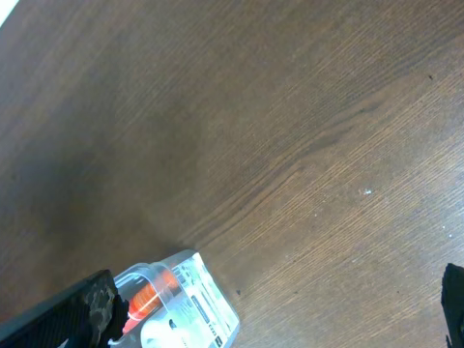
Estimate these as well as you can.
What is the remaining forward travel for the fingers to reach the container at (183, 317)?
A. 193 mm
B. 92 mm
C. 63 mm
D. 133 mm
D
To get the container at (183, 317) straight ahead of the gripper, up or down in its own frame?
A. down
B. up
A
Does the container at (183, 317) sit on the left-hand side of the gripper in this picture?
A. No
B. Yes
B
